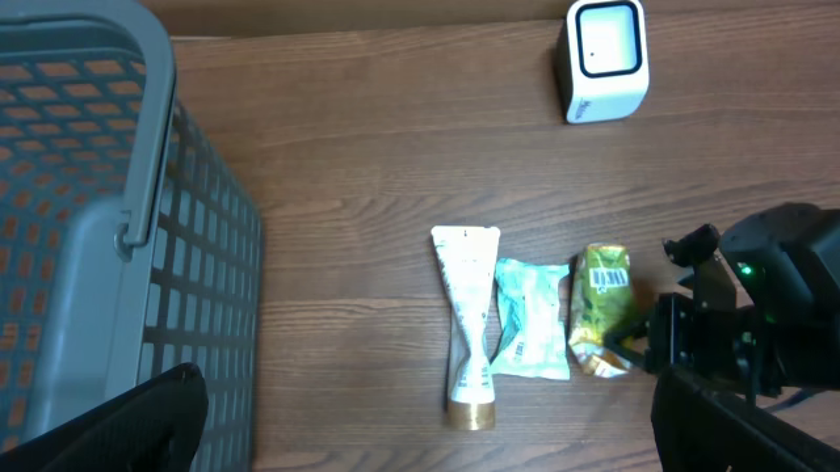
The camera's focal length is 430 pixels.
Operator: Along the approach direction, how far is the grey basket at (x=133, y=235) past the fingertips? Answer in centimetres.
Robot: 13.3 cm
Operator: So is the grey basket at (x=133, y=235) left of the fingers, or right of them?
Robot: left
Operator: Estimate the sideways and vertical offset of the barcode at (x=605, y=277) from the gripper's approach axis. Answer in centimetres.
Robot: 18.7 cm to the right, 15.6 cm down
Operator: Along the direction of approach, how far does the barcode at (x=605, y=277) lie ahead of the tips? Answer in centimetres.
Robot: 30.2 cm
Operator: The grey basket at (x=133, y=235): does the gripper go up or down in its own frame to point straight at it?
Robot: down
